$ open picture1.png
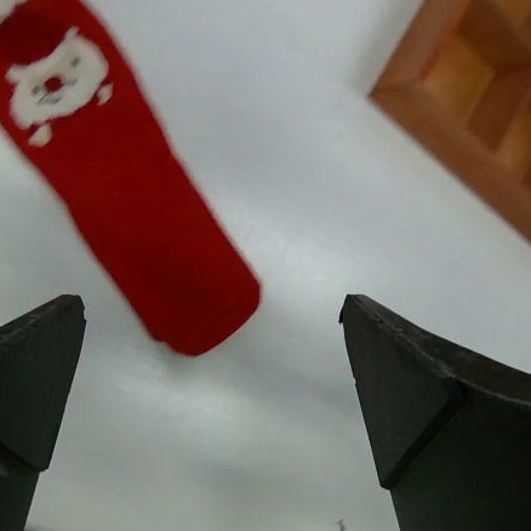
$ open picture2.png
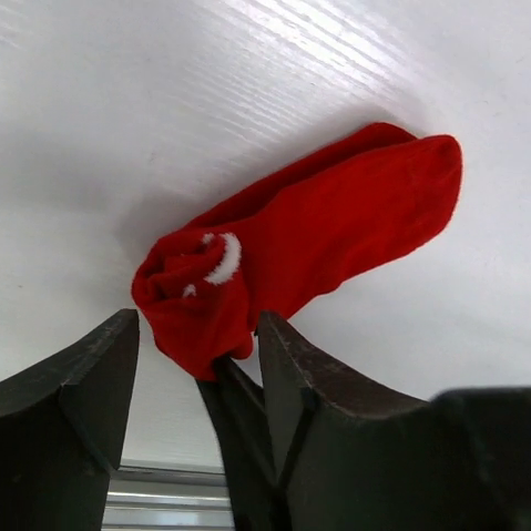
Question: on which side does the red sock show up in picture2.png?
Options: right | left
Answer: right

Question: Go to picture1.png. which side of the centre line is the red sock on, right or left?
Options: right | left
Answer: left

